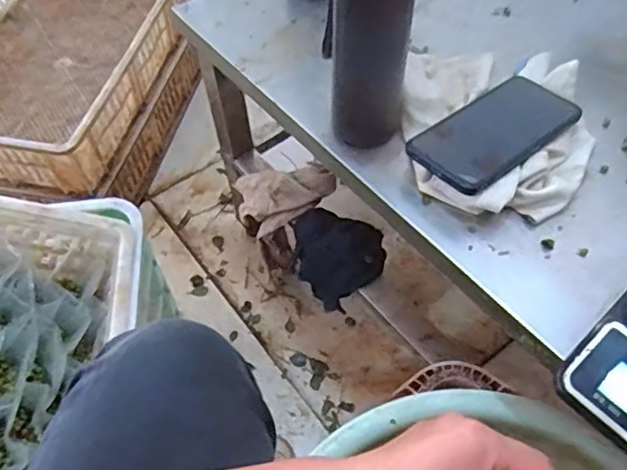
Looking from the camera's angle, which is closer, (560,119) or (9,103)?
(560,119)

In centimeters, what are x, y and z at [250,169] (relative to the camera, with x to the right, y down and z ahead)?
(-9.1, -9.4, 86.3)

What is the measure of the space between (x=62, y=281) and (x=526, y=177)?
1.768 ft

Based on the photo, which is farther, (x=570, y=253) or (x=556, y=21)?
(x=556, y=21)

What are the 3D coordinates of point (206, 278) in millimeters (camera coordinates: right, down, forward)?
(-178, 73, 997)

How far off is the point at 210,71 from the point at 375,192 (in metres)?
0.33

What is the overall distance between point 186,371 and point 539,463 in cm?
21.8

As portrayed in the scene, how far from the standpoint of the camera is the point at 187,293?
3.224 feet

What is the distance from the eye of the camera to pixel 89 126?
35.08 inches

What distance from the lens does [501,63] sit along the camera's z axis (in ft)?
2.00

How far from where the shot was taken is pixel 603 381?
40.8cm

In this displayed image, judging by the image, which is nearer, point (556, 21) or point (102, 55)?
point (556, 21)

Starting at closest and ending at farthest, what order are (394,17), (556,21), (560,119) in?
(394,17) < (560,119) < (556,21)

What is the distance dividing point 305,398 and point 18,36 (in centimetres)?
90.9

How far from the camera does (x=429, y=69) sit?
0.58 metres

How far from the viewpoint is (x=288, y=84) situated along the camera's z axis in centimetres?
62.8

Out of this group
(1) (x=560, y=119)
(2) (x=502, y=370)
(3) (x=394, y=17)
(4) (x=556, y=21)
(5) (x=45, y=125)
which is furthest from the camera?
(5) (x=45, y=125)

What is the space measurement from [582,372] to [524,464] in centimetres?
11.5

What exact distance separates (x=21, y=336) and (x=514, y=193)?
0.51 meters

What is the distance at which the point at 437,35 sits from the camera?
0.65 metres

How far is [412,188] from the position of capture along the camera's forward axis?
0.53 meters

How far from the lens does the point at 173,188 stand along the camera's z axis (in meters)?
1.11

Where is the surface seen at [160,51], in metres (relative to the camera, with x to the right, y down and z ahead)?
(-0.278, -0.333, 1.088)
